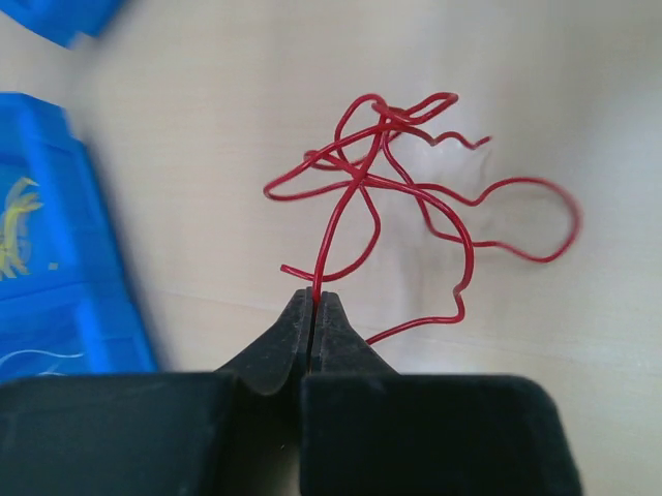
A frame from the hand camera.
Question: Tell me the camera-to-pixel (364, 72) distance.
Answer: 25.5 cm

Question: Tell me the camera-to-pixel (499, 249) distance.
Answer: 22.5 cm

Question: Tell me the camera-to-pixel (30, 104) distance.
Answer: 29.4 cm

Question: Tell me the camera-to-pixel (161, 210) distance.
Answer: 31.4 cm

